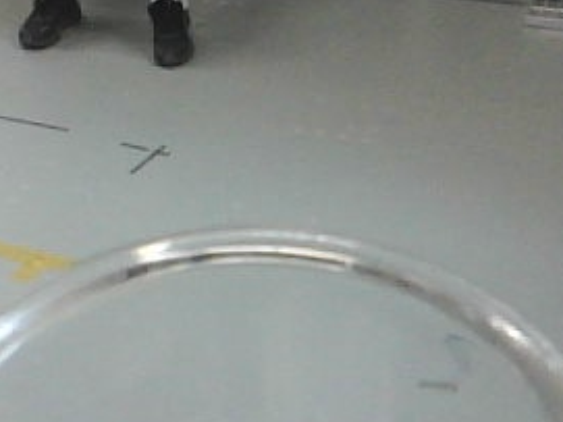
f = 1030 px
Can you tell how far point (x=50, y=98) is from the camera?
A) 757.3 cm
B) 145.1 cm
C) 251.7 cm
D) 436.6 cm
C
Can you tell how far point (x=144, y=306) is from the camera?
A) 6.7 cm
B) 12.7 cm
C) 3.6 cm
B
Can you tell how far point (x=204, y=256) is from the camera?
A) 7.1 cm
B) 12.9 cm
B
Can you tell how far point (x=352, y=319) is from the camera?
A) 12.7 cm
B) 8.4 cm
A
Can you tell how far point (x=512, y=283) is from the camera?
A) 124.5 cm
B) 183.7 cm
B
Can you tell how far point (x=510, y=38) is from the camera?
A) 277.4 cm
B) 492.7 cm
A
